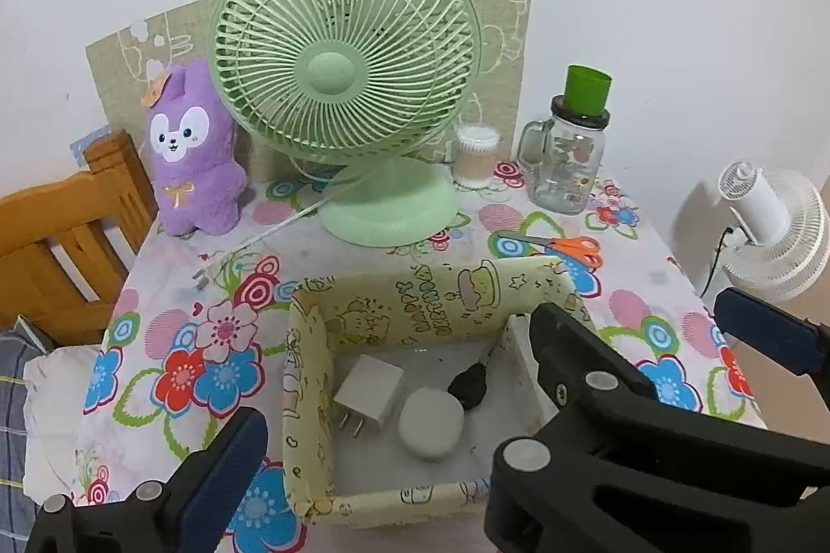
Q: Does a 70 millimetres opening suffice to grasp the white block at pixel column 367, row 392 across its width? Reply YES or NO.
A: YES
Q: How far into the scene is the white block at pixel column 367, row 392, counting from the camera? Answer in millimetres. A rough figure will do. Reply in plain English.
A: It's about 276 millimetres away.
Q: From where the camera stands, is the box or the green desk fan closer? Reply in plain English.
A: Going with the green desk fan.
